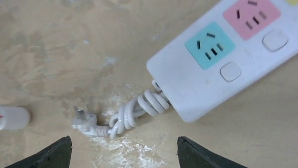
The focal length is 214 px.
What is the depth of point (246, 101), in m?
0.21
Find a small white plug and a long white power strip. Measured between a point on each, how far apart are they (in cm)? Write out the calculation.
Small white plug: at (83, 120), depth ≈ 26.9 cm
Long white power strip: at (210, 80), depth ≈ 19.8 cm
Difference in the image plane ≈ 13.8 cm
Depth difference = 26.9 - 19.8 = 7.1 cm
Total distance = sqrt(difference in the image plane^2 + depth difference^2) = sqrt(13.8^2 + 7.1^2) = 15.5 cm
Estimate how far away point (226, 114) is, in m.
0.22
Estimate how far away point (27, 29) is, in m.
0.34
